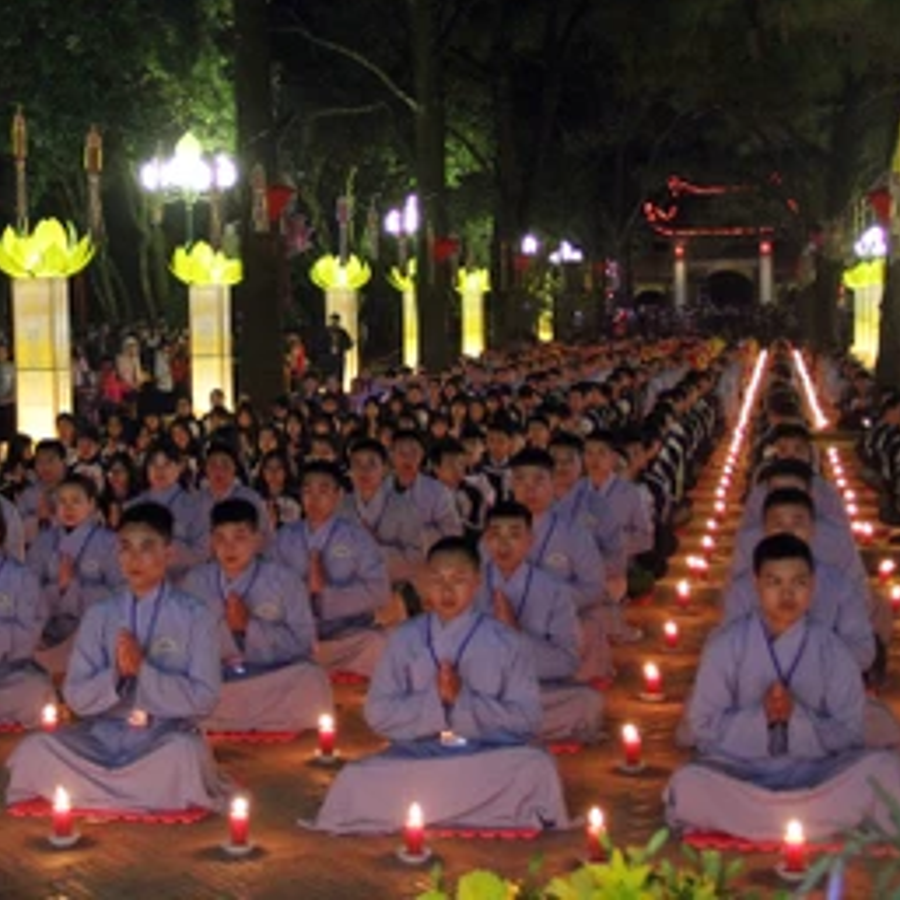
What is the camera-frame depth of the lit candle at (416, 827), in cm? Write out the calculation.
Edge pixels: (413, 801), (416, 859)
Actual span parallel to the image plane ~ 20.1 cm
Span in pixels = sqrt((416 - 413)**2 + (859 - 801)**2) = 58 px
Focal length ~ 1850 px
Distance = focal length * actual span / span in pixels = 1850 * 20.1 / 58 = 641.1 cm
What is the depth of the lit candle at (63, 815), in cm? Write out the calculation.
Edge pixels: (63, 786), (63, 843)
Actual span parallel to the image plane ~ 21.1 cm
Span in pixels = 843 - 786 = 57 px
Distance = focal length * actual span / span in pixels = 1850 * 21.1 / 57 = 684.8 cm
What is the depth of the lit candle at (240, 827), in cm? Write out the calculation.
Edge pixels: (240, 793), (240, 853)
Actual span parallel to the image plane ~ 22.0 cm
Span in pixels = 853 - 793 = 60 px
Distance = focal length * actual span / span in pixels = 1850 * 22.0 / 60 = 678.3 cm
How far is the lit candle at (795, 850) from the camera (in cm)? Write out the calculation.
Edge pixels: (794, 819), (794, 875)
Actual span parallel to the image plane ~ 19.0 cm
Span in pixels = 875 - 819 = 56 px
Distance = focal length * actual span / span in pixels = 1850 * 19.0 / 56 = 627.7 cm
